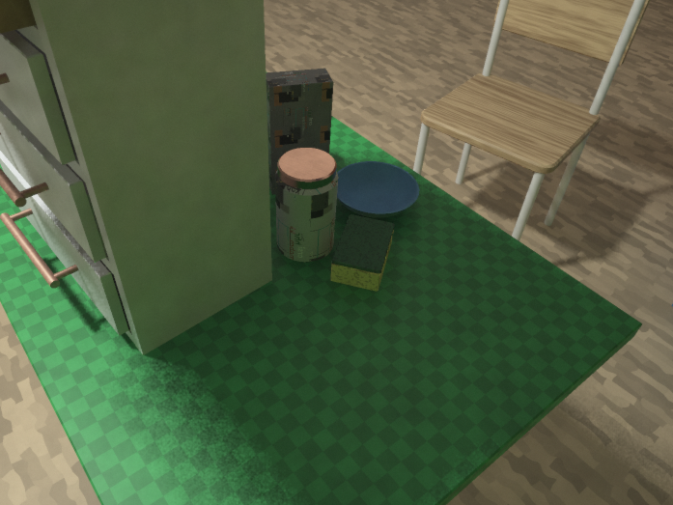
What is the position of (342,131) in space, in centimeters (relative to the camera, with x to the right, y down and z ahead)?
(1.0, -21.6, 100.9)

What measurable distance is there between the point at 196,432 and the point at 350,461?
16.0cm

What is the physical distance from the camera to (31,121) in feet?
1.588

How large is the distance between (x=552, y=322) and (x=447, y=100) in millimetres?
1258

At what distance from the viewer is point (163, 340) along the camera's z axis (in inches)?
25.41

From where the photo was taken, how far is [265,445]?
1.852 ft

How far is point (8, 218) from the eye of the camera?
0.683 meters

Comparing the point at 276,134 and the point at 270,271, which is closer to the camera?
the point at 270,271

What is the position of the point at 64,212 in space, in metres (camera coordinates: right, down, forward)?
(-0.272, -0.040, 0.554)

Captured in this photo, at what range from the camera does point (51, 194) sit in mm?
561

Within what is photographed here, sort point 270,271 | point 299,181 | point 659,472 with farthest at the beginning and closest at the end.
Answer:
point 659,472 > point 270,271 > point 299,181

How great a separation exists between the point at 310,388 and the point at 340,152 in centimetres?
47.2

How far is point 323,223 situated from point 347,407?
23.6 centimetres

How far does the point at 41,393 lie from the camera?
1480mm

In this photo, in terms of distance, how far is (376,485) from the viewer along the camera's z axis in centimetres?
54.2

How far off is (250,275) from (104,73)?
12.72 inches

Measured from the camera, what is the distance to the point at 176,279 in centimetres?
60.5

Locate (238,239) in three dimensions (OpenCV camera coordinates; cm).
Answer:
(-11.2, -1.4, 64.2)

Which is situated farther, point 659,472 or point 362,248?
point 659,472

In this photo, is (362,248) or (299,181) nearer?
(299,181)

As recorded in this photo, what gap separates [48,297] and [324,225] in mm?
356

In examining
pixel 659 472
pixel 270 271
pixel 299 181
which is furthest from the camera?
pixel 659 472

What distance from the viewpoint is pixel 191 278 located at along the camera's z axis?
0.622 m
